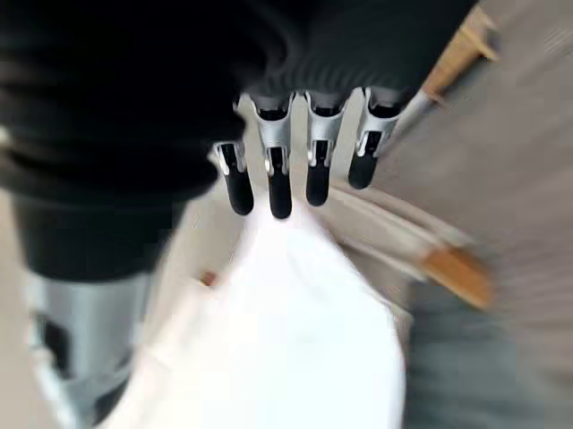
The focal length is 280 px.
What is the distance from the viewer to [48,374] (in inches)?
3.43

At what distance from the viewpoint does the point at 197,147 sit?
2.61 inches

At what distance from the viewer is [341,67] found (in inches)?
2.73

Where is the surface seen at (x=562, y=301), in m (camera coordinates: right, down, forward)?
(0.634, 0.161, 0.612)

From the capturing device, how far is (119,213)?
65mm

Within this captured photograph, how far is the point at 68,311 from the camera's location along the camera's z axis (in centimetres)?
7.7

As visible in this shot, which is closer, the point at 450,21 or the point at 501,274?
the point at 450,21

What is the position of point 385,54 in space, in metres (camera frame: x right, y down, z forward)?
(0.027, -0.041, 0.067)

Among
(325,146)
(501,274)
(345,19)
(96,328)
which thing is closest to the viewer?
(345,19)

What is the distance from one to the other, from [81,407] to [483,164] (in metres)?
1.288

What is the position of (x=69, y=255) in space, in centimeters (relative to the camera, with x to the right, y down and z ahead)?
(-4.9, 0.6, 6.8)

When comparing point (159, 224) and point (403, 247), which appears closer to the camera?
point (159, 224)

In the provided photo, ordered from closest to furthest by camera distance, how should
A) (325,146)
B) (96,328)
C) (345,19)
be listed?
1. (345,19)
2. (96,328)
3. (325,146)

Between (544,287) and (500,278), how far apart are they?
10.9 cm

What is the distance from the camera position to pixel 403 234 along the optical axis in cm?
78.9

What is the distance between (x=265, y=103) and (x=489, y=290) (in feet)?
3.007

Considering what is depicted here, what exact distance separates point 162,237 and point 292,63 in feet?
0.176

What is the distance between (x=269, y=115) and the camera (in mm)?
127

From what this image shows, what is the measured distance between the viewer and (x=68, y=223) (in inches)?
2.49

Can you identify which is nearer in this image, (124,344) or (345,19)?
(345,19)

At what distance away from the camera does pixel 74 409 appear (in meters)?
0.116

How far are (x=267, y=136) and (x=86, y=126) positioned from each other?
94mm
